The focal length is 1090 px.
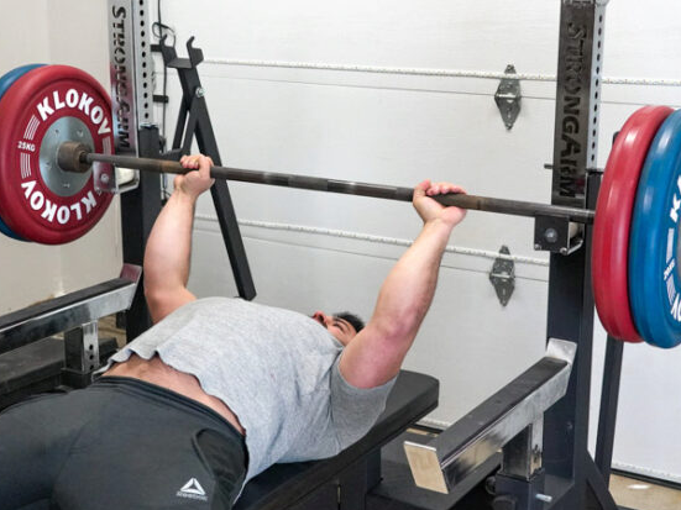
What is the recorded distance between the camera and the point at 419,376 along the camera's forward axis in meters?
2.75

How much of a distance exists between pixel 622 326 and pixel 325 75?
5.57 ft

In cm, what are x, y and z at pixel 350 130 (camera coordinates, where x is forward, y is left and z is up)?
(334, -3, 38)

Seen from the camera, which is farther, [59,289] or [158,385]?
[59,289]

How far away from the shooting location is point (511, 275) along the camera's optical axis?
3148 millimetres

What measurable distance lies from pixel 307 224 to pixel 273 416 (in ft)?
4.87

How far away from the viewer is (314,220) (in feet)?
11.5

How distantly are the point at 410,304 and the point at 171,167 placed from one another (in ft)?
2.46

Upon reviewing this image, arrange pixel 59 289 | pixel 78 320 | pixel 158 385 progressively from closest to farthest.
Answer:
1. pixel 158 385
2. pixel 78 320
3. pixel 59 289

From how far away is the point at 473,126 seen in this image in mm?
3105

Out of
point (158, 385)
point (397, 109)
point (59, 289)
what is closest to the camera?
point (158, 385)

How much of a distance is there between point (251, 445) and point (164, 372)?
0.21 metres

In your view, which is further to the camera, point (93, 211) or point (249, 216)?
point (249, 216)

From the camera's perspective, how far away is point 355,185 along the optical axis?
7.45 ft

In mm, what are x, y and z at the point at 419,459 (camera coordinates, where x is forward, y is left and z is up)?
(1796, -129, -335)

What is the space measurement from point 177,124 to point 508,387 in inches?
68.6

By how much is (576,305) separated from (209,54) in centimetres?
186

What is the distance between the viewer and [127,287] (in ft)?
8.79

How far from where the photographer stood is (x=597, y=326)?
3115mm

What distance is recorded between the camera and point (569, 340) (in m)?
2.16

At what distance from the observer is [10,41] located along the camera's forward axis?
3.86 m

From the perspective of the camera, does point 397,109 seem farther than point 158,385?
Yes

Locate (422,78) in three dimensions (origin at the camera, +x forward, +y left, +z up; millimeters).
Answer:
(3166, -236, 513)
